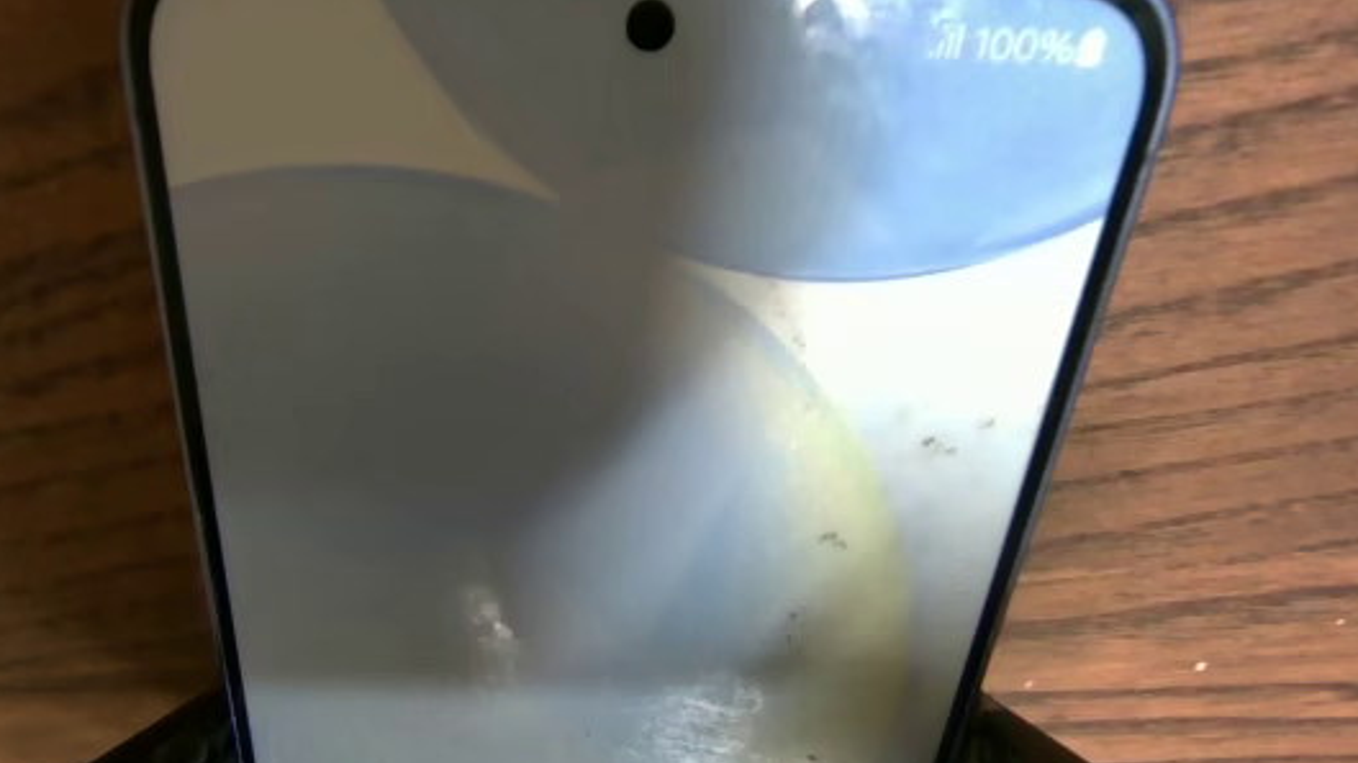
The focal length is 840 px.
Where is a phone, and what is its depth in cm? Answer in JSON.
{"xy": [637, 247], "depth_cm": 6.2}
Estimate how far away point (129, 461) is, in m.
0.08
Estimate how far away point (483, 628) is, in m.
0.08
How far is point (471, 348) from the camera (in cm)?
6.6
